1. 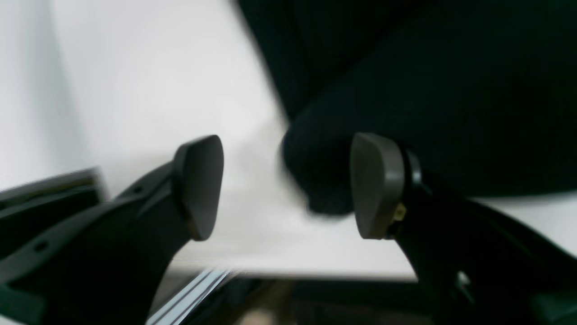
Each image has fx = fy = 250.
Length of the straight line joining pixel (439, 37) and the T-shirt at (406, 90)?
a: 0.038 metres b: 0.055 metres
a: 0.038 metres
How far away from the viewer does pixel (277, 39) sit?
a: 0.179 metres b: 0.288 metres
a: 0.179 metres
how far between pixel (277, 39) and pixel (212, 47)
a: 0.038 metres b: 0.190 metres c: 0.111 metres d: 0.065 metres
d: 0.065 metres
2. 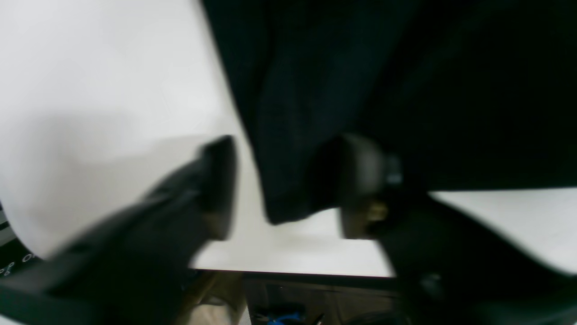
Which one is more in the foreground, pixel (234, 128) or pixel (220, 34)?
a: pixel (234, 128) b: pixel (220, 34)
b: pixel (220, 34)
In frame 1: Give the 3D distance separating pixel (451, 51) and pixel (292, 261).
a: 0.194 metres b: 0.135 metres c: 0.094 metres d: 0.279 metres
a: 0.194 metres
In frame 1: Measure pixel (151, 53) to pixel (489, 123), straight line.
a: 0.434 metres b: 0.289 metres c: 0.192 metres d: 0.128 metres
b: 0.289 metres
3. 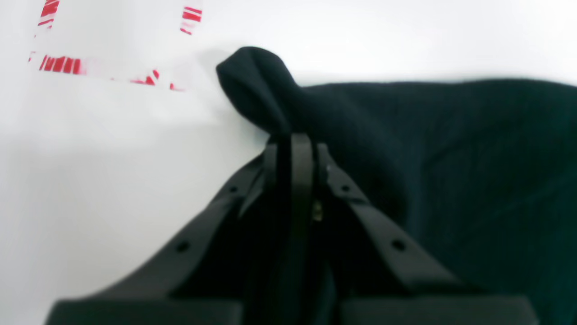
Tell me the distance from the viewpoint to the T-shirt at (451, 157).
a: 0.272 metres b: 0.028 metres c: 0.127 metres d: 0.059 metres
c: 0.127 metres
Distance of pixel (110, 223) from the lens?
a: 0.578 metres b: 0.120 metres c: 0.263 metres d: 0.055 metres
b: 0.120 metres
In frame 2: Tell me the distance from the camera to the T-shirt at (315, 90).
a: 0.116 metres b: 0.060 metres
a: 0.116 metres
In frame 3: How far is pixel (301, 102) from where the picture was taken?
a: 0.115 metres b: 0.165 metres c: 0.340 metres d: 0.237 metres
a: 0.115 metres
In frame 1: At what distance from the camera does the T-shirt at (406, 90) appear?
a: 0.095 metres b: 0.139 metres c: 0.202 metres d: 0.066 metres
b: 0.139 metres
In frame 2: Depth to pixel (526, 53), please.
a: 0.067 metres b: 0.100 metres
b: 0.100 metres
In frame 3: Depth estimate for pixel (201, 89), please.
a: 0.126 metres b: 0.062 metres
a: 0.126 metres
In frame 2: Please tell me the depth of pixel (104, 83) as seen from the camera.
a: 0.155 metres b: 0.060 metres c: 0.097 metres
a: 0.155 metres
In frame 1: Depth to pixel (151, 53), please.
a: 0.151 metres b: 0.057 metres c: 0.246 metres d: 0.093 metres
c: 0.246 metres
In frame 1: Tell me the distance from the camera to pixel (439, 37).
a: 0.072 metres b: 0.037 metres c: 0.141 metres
c: 0.141 metres
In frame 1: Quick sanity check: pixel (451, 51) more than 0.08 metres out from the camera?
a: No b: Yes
b: Yes
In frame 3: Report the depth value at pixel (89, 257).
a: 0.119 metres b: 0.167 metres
a: 0.119 metres
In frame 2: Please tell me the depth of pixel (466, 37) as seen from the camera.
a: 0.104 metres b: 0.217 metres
a: 0.104 metres
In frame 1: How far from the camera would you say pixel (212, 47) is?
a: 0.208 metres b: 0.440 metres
a: 0.208 metres
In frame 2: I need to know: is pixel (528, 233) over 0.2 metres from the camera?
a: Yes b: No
b: No
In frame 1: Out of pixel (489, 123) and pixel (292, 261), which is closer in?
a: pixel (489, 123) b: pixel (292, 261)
a: pixel (489, 123)
